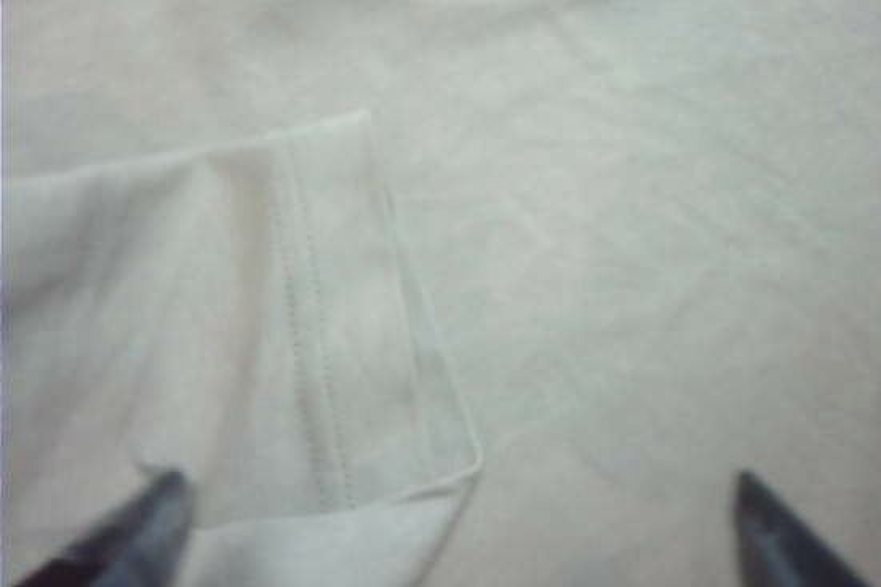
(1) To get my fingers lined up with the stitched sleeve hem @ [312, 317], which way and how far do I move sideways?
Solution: Looks like 0.040 m to the left.
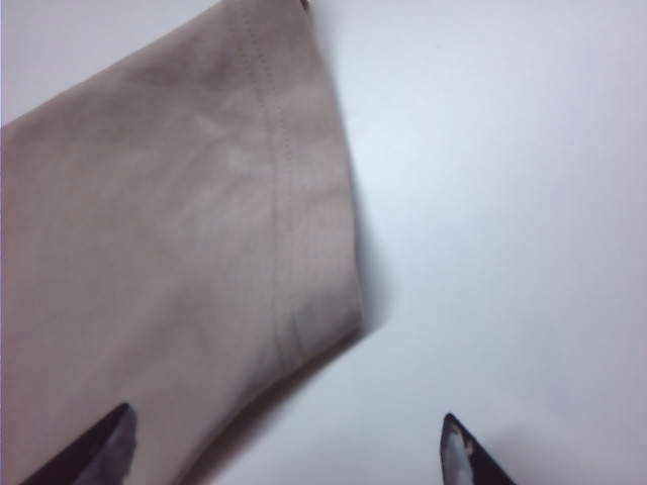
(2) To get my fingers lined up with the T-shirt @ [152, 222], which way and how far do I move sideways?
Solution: Looks like 0.062 m to the left.
